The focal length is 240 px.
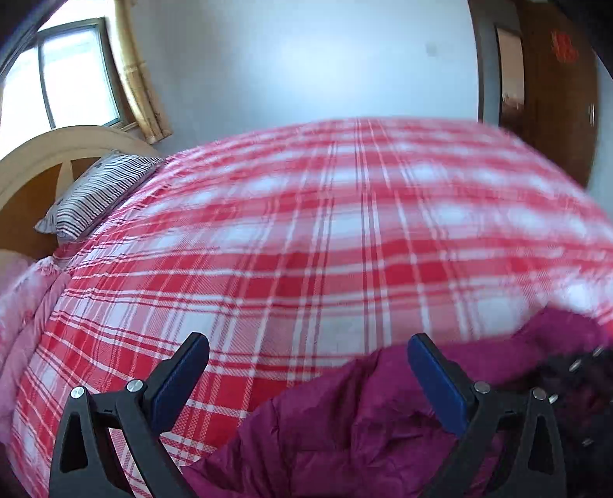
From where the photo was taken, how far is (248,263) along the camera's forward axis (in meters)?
0.307

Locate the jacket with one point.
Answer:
[363,425]

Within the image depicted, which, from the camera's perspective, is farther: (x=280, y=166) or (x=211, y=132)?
(x=211, y=132)

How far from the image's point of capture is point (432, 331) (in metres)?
0.188

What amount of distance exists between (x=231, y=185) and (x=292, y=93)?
1.396m

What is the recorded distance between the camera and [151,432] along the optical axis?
3.9 cm

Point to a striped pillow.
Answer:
(95, 192)

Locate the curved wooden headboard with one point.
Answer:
(59, 145)

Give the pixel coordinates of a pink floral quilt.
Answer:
(16, 301)

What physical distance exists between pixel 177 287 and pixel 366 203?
307 mm

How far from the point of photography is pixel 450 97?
1335 mm

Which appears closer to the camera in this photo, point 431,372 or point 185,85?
point 431,372

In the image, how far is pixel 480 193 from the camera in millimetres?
352

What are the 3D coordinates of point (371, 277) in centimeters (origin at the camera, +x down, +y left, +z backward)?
(3.1, -7.1, -25.3)

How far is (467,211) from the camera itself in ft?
1.033

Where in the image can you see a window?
[63,83]

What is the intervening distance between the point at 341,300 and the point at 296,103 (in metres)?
1.738

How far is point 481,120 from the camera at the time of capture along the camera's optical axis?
1386 mm

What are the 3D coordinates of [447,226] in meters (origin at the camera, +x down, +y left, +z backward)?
(-0.034, -0.196, -0.294)

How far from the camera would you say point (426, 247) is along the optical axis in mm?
271

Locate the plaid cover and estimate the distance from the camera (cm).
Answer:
(305, 238), 32.7 cm

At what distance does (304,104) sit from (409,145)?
128.6cm

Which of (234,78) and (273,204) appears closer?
(273,204)
